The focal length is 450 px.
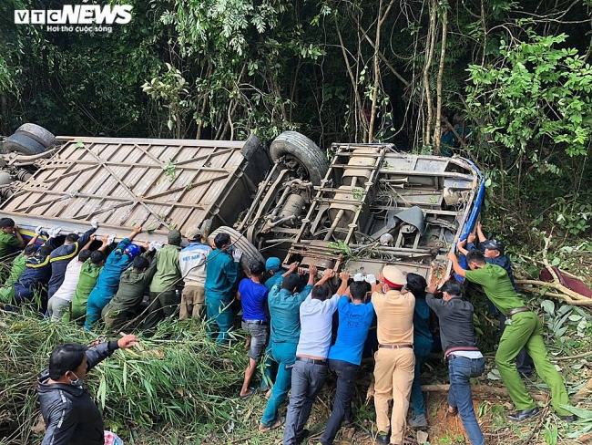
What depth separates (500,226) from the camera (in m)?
6.87

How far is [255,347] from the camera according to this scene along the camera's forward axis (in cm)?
493

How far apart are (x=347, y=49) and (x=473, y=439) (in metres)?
7.53

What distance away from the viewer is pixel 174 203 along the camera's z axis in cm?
644

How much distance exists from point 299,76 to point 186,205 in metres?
5.39

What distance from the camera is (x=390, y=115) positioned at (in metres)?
8.05

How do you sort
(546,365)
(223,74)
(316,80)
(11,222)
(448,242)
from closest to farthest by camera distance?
(546,365) → (448,242) → (11,222) → (223,74) → (316,80)

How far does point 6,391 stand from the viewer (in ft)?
12.8

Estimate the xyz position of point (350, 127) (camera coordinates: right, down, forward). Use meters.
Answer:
(1.16, -2.03, 9.52)

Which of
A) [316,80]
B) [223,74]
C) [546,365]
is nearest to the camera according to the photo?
[546,365]

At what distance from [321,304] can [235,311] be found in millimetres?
1596

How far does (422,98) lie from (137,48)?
6.80 meters

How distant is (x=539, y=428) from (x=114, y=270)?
481 centimetres

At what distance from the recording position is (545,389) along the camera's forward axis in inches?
168

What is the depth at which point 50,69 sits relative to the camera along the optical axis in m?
11.7

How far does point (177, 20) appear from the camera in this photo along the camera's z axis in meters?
8.37

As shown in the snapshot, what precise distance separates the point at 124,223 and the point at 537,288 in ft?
18.2

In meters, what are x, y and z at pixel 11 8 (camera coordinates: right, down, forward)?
(-6.34, -4.76, 9.92)

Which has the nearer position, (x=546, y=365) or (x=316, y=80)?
(x=546, y=365)

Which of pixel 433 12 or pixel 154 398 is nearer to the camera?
pixel 154 398

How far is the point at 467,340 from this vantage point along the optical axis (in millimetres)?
3951

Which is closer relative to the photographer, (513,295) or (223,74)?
(513,295)

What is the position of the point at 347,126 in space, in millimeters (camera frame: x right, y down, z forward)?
(1047, -1956, 9070)
